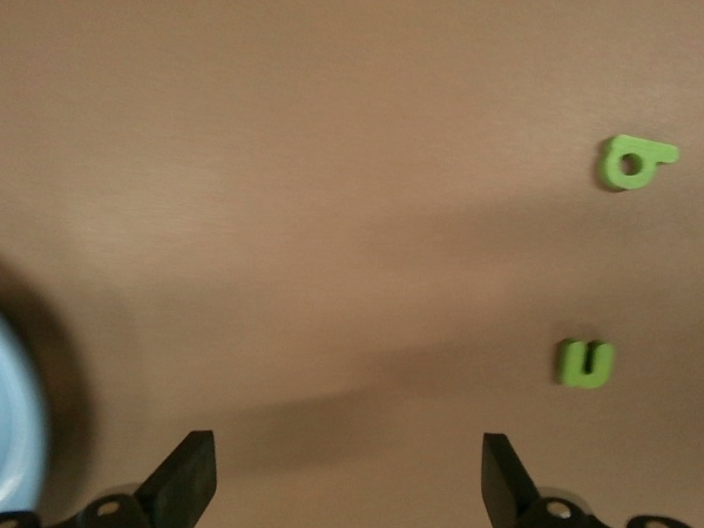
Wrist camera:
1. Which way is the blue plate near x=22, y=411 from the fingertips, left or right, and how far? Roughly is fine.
16 cm left
